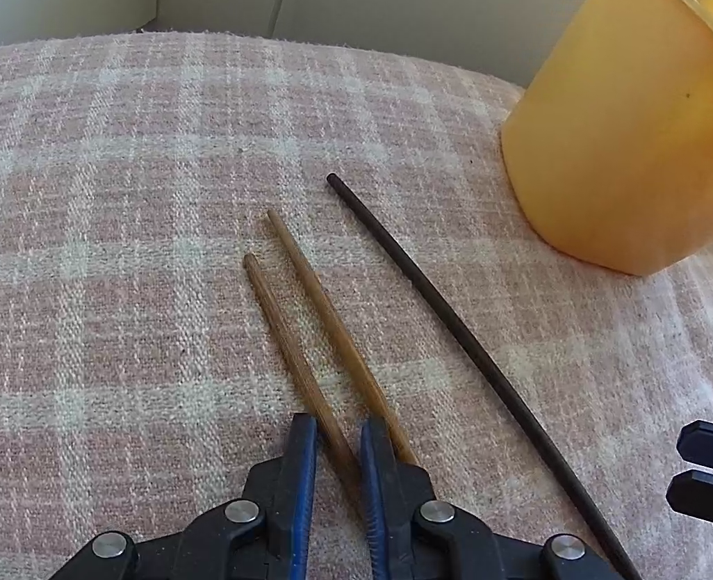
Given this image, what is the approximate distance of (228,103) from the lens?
166 millimetres

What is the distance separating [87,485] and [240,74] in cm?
17.6

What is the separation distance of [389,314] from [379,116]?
0.331 ft

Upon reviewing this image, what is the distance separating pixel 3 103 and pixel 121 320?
0.128 metres

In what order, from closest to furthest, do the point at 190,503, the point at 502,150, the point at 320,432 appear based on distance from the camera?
the point at 190,503
the point at 320,432
the point at 502,150

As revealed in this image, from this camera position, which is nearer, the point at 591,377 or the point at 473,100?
the point at 591,377

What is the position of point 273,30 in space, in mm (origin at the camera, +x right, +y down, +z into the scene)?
(-76, -252, 356)

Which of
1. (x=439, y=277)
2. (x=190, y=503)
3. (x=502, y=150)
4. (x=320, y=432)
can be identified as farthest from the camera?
(x=502, y=150)

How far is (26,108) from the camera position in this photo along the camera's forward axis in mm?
133

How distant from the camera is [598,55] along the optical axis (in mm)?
134

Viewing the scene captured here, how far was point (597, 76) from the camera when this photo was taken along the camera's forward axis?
0.137m

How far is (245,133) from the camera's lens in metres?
0.161

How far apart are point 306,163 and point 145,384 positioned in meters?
0.102

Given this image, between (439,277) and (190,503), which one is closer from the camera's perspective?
(190,503)

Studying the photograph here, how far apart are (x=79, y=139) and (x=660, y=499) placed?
30.5cm

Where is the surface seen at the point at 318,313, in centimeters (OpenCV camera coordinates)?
(-1.2, 0.7, 13.7)

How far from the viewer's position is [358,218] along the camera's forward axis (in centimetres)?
16.0

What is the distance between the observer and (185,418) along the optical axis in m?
0.110

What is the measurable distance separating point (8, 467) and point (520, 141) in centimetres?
24.4

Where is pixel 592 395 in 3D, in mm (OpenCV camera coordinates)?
(104, 44, 164)

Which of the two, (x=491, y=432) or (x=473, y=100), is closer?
(x=491, y=432)

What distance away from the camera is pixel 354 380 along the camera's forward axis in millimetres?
131

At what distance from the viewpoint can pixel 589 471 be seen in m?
0.146
